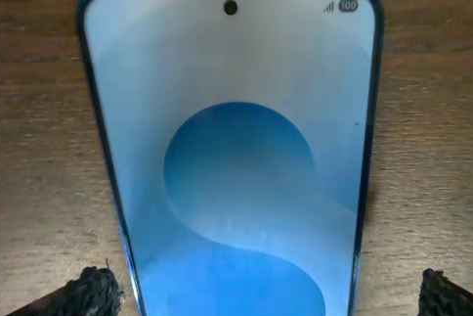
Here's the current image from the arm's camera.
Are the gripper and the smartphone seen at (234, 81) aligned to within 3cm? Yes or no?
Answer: no
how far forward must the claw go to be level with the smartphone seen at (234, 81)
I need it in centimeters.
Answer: 1.5cm
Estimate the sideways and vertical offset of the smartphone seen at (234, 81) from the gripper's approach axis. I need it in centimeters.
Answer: left: 1.0cm; up: 5.8cm
